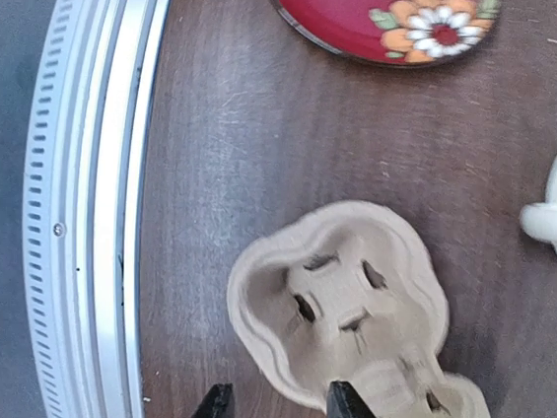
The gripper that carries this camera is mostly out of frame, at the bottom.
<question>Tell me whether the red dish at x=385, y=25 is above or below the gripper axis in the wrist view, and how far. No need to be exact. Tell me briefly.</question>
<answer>Move 13 cm up.</answer>
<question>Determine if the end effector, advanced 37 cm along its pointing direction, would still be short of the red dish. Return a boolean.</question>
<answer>False</answer>
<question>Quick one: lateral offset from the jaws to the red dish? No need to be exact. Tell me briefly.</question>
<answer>7 cm right, approximately.</answer>
